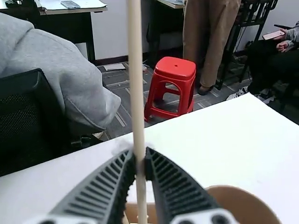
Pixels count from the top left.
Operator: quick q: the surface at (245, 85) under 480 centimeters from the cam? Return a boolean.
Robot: True
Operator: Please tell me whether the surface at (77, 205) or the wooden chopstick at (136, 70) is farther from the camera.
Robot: The wooden chopstick at (136, 70)
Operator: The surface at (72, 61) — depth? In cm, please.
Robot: 42.2 centimeters
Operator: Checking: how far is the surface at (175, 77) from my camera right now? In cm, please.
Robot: 133.3 centimeters
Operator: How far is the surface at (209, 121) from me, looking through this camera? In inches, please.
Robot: 20.6 inches
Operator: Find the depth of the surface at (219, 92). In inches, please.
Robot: 75.6 inches
